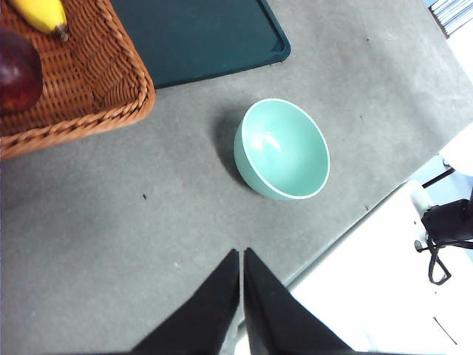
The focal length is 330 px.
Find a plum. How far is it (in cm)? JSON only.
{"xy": [15, 70], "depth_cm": 24.0}
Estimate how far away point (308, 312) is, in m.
0.080
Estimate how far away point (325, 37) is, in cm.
58.3
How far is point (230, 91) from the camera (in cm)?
43.1
